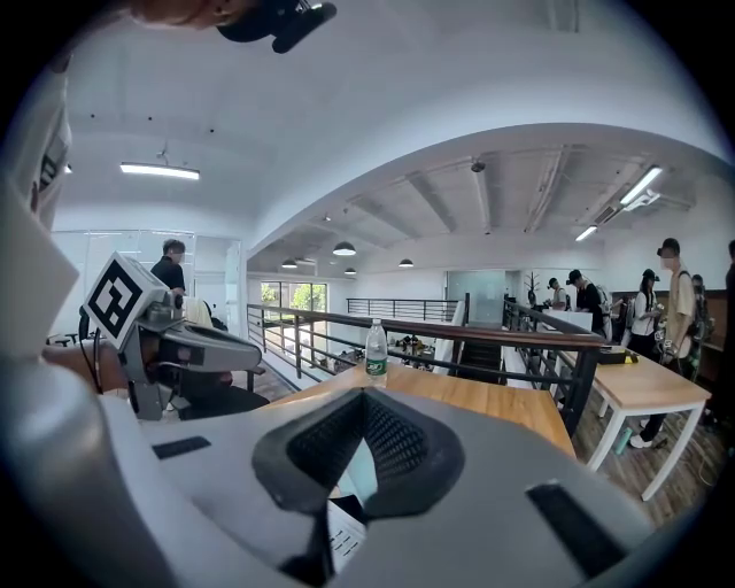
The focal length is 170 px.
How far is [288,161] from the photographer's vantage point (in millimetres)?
2123

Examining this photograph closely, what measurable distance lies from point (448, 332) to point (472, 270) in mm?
5435

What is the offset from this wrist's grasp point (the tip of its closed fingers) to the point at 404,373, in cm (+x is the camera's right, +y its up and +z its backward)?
(20.5, -34.0, -75.9)

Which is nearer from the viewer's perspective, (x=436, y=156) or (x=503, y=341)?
(x=503, y=341)

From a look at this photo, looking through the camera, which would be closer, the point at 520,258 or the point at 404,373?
the point at 404,373

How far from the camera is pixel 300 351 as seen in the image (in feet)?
6.619

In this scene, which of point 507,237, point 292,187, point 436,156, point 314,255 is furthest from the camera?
point 314,255

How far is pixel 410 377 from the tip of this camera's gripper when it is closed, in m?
0.825

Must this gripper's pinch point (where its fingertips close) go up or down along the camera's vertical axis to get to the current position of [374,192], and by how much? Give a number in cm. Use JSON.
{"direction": "up", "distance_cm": 253.4}

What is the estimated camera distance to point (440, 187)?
3.381m

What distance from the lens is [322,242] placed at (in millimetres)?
5953

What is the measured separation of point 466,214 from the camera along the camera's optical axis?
14.015 feet

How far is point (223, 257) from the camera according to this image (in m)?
4.059

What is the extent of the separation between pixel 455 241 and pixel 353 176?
17.289 feet

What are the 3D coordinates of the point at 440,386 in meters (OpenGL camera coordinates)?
(0.335, -0.398, -0.712)

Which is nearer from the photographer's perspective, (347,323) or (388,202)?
(347,323)

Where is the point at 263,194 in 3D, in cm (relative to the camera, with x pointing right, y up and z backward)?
(-199.2, 201.9, -273.0)

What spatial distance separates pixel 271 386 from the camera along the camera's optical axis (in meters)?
1.959

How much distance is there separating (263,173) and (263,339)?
308.8cm

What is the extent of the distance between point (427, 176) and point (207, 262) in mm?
5961

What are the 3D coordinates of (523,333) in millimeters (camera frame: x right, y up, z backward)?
(768, -167, -677)

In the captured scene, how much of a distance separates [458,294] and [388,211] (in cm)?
365.8

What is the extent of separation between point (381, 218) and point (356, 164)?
345.6cm

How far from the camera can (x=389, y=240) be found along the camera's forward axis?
6151mm

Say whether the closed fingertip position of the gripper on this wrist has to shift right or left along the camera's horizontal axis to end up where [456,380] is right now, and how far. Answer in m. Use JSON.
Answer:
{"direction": "right", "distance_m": 0.443}

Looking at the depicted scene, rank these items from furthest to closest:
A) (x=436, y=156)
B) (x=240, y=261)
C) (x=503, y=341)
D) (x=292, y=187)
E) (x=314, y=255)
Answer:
(x=314, y=255) > (x=240, y=261) > (x=292, y=187) > (x=436, y=156) > (x=503, y=341)

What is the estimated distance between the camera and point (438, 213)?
168.52 inches
